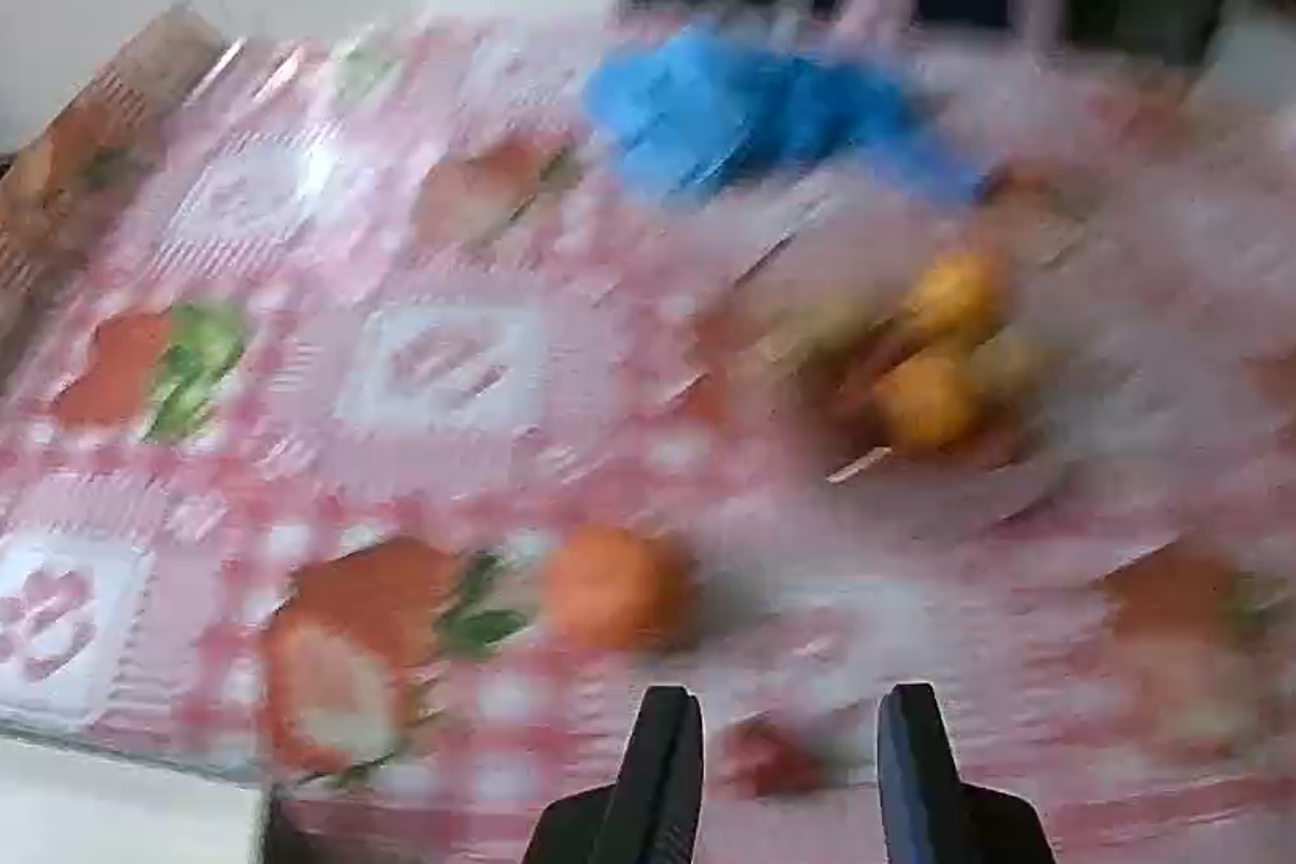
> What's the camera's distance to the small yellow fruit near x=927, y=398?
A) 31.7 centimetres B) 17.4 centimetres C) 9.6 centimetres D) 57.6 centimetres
A
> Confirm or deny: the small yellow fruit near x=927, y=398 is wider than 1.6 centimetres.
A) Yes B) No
A
